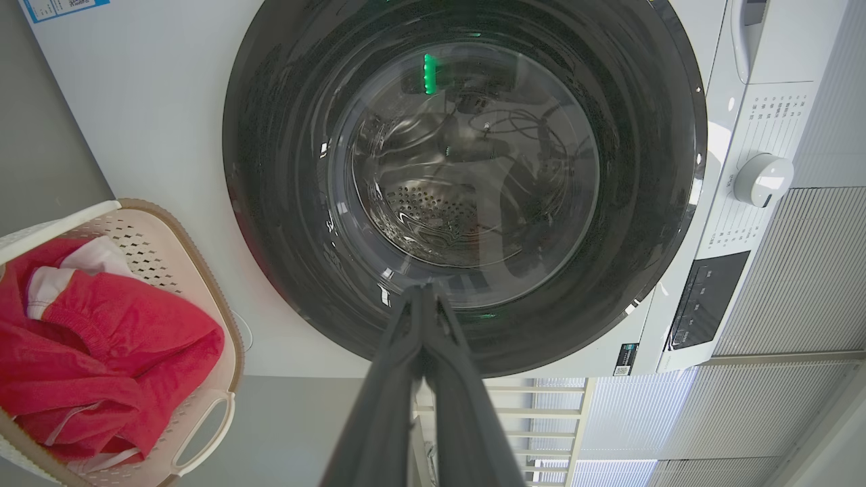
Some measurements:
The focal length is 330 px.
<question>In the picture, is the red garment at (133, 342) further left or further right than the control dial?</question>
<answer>left</answer>
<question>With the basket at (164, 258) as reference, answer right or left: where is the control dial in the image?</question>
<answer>right</answer>
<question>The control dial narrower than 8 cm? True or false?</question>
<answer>True</answer>
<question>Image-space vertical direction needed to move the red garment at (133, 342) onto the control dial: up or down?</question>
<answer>up</answer>
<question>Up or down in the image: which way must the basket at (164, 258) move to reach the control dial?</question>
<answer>up</answer>
